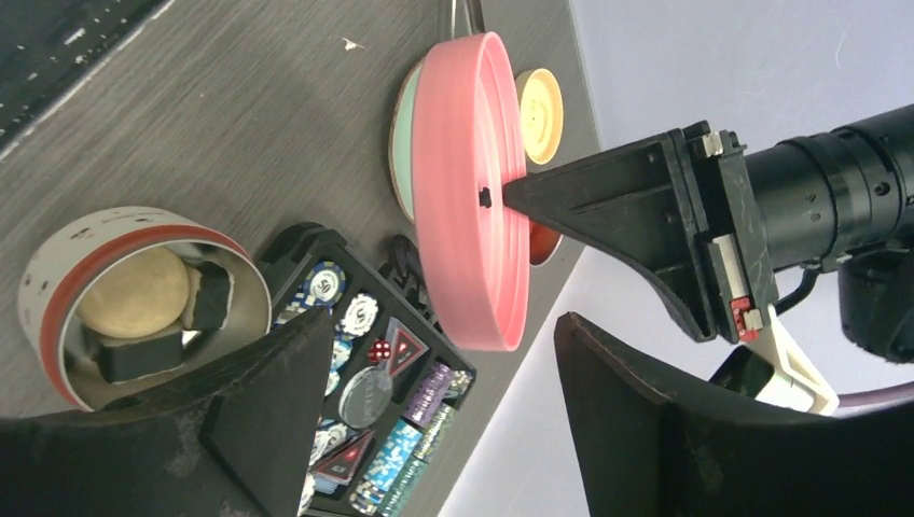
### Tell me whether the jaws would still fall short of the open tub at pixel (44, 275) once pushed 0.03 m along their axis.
Yes

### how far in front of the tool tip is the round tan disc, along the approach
0.07 m

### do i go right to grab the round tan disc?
No

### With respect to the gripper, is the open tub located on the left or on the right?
Left

